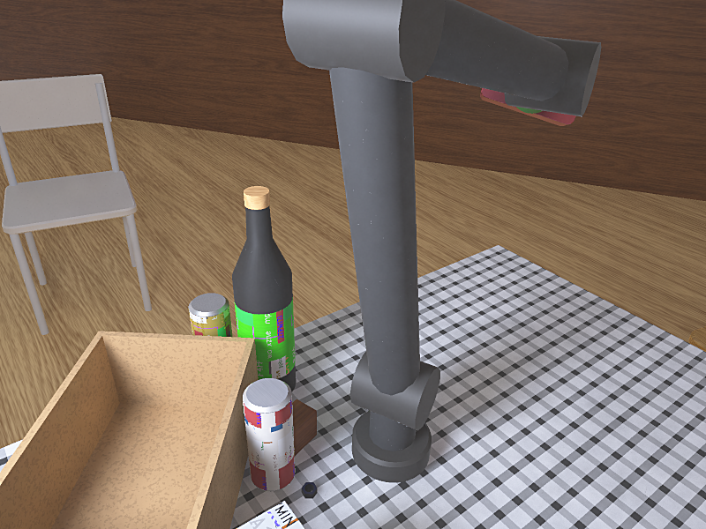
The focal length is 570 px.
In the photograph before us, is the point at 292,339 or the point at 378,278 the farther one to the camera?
the point at 292,339

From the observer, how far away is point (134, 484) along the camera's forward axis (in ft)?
2.187

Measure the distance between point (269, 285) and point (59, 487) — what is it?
0.321 metres

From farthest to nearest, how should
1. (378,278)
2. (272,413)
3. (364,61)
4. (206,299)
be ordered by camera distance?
(206,299), (272,413), (378,278), (364,61)

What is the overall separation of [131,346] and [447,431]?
424 mm

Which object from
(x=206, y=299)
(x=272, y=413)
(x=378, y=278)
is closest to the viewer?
(x=378, y=278)

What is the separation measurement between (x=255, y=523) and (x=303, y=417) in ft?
0.731

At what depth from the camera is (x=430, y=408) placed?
67.0 cm

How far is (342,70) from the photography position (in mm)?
375

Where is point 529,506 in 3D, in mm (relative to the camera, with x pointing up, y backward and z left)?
(-280, -657, -203)

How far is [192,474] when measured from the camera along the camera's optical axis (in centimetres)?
68.0

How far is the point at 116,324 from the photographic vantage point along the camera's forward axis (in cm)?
223.2

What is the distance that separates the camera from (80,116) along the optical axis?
222.0 centimetres

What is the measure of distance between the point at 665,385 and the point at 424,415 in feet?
1.379

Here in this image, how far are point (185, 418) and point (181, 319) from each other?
1578 mm

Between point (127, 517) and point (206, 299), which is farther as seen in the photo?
point (206, 299)

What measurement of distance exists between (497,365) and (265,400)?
40.9cm

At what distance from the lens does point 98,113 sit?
7.355 ft

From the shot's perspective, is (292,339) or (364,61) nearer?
(364,61)

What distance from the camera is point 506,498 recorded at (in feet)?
2.184

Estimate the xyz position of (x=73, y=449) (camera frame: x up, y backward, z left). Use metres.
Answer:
(-0.214, -0.658, 0.323)

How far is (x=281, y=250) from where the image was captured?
276.2 cm

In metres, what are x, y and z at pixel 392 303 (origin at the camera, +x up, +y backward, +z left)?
(-0.036, -0.523, -0.036)
